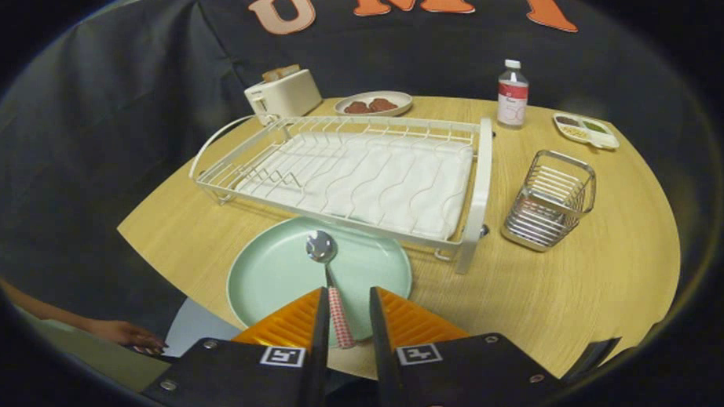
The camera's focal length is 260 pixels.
Q: How far from the camera would you say the surface at (230,255) is? In m, please.
A: 0.315 metres or so.
Q: Looking at this photo, is the plate seen at (276,277) farther from the camera than the rack seen at (371,179)? Write 1 for yes and 0 for no.
A: 0
Q: Determine the distance from the spoon seen at (330,281) to the rack seen at (371,179). In m, please.
A: I'd say 0.195 metres.
Q: How far away does the bottle seen at (513,94) sit from the point where this was shot? In m, please.
A: 0.371 metres or so.
Q: Estimate the real-world distance between the surface at (516,50) and the toaster seen at (284,94). In m, please.
A: Around 0.613 metres, point to point.
Q: Is the spoon seen at (330,281) or the toaster seen at (284,94) the nearer one?
A: Going with the spoon.
